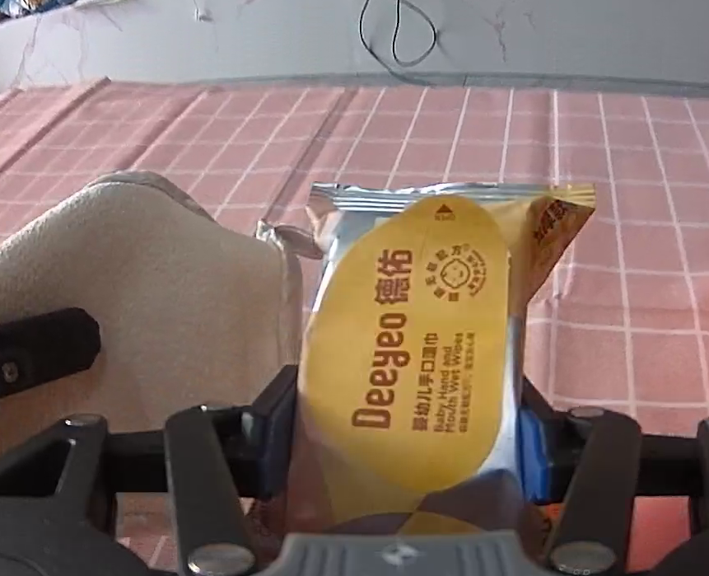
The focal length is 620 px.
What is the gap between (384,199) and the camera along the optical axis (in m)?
0.152

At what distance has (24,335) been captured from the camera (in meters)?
0.144

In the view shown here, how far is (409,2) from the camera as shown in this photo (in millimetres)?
1389

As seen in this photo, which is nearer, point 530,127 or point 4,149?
point 530,127

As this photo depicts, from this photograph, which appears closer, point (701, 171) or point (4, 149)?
point (701, 171)

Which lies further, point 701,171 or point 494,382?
point 701,171

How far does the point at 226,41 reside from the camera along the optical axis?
5.256 feet

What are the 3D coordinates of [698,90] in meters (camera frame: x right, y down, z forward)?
(0.852, -0.482, 1.306)

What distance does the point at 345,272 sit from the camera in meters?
0.138

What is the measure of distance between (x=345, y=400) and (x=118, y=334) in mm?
89

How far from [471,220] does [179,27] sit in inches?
67.98

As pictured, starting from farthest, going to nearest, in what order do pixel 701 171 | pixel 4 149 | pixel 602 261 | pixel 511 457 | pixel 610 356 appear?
pixel 4 149, pixel 701 171, pixel 602 261, pixel 610 356, pixel 511 457

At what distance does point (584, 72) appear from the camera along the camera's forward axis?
138.1 centimetres

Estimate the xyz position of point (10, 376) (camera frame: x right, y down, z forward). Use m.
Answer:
(-0.085, 0.023, 0.135)

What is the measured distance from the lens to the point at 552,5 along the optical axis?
129.2 cm

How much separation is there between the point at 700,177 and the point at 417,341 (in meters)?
0.348

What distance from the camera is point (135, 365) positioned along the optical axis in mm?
180

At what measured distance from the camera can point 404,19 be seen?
1426mm

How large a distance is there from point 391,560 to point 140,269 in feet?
0.481

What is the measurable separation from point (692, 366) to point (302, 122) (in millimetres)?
376

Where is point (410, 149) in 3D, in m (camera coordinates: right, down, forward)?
(0.042, -0.105, 0.459)

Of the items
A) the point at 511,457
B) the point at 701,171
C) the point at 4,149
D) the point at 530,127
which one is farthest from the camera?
the point at 4,149

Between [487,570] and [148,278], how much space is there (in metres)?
0.152
